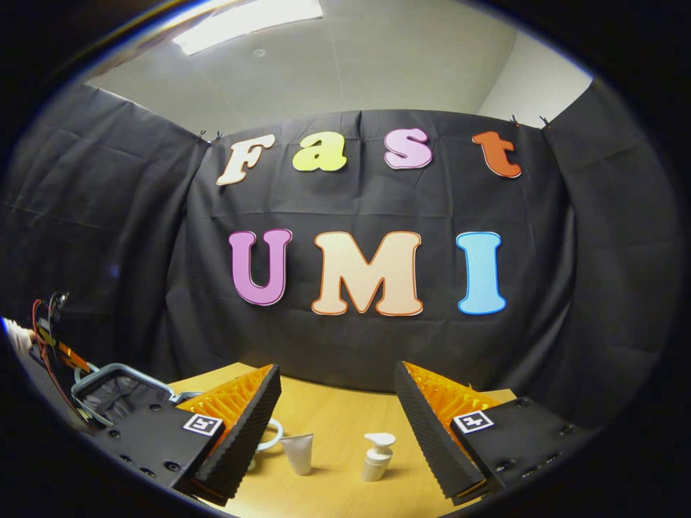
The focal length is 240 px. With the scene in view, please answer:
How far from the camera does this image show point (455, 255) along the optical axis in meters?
0.708

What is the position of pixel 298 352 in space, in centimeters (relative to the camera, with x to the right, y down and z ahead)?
(-16.8, 37.8, 75.8)

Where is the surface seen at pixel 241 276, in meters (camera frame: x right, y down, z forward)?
(-0.403, 0.076, 0.835)

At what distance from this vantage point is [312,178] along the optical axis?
36.45 inches

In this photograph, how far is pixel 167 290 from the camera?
89.2 cm

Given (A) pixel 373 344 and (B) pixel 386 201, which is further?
(B) pixel 386 201

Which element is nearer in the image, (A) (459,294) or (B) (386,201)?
(A) (459,294)

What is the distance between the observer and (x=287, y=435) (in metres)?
0.422

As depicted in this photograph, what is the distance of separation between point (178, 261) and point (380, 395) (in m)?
1.117

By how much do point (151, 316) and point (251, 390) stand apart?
110.6 centimetres

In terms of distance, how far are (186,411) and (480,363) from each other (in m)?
0.815

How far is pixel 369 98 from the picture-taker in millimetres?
2111

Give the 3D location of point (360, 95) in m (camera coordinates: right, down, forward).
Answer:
(0.187, -2.182, 2.084)

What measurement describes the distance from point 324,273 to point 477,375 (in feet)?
2.201

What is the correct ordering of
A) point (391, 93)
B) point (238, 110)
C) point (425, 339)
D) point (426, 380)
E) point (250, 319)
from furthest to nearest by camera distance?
point (238, 110)
point (391, 93)
point (250, 319)
point (425, 339)
point (426, 380)

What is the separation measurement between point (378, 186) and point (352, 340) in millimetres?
642

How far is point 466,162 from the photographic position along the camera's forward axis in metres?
0.797

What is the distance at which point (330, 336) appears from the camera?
2.402 ft

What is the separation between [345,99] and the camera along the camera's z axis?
2.163 m

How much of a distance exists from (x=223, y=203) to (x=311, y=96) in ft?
7.483

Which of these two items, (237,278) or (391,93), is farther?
(391,93)

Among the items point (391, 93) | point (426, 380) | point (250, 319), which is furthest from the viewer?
point (391, 93)

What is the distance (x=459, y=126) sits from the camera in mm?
862
